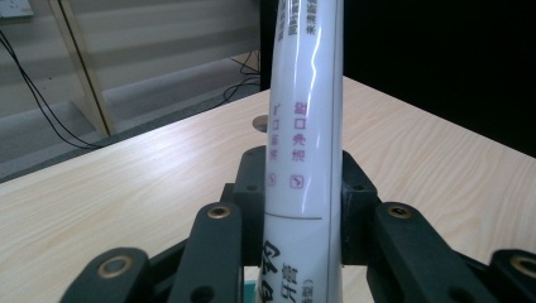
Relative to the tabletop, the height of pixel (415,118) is 0.0 centimetres.
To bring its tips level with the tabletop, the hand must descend 15.5 centimetres.
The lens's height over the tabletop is 23.2 centimetres.
